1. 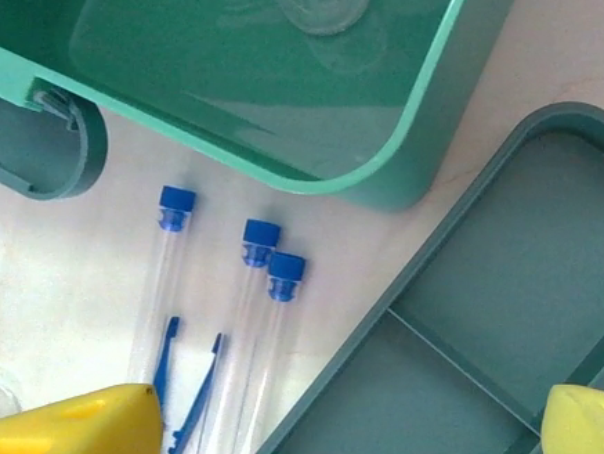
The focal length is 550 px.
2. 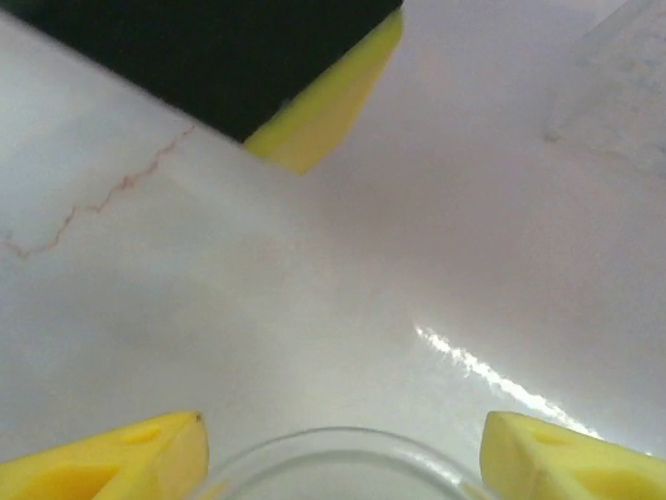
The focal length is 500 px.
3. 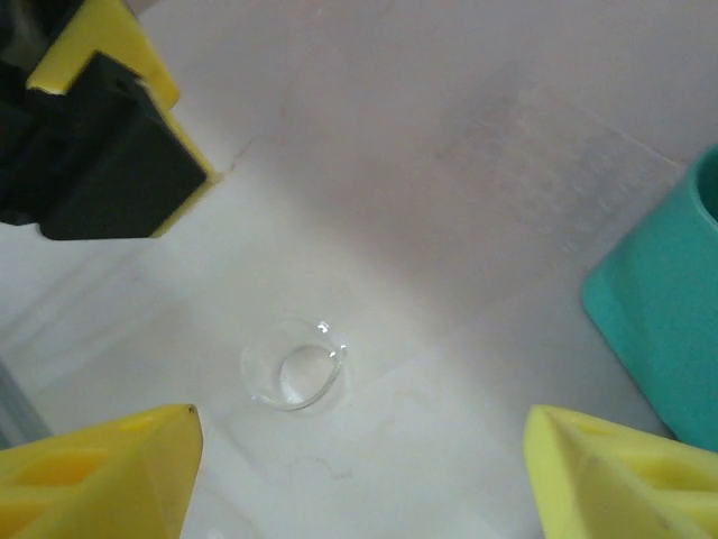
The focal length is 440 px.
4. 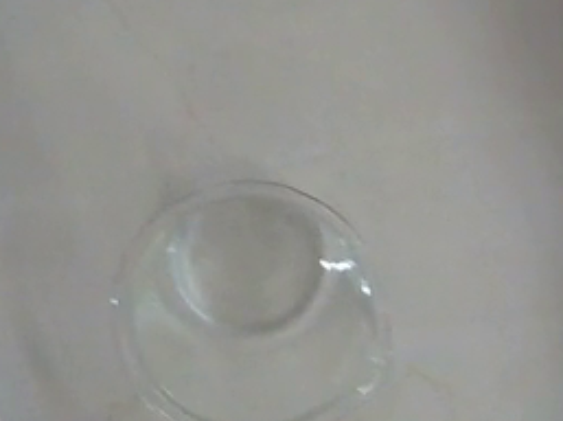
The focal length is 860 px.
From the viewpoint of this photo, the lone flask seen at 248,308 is 21.5 centimetres away.
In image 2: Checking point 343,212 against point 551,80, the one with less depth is point 343,212.
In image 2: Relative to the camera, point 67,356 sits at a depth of 14.2 centimetres.
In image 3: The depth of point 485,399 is 25.7 centimetres.
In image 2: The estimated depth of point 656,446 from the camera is 11.6 centimetres.
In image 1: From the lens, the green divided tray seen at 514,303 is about 21.8 centimetres away.
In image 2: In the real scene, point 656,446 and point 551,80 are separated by 16.2 centimetres, point to point.
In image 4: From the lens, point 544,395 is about 22.2 centimetres away.
